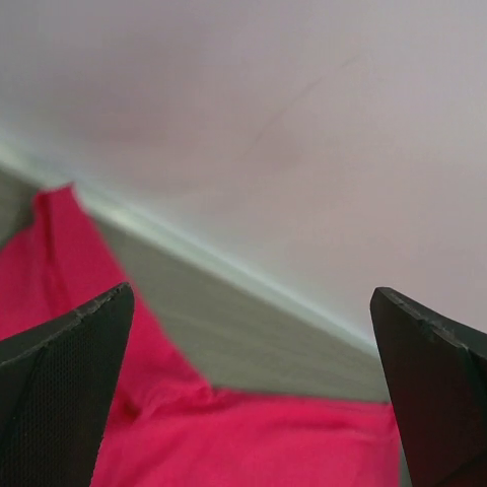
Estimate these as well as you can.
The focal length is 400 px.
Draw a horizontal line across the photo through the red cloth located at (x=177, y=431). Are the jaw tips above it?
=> yes
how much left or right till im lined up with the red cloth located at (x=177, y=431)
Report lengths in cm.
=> 5.9 cm to the left
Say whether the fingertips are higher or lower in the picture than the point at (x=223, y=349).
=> higher
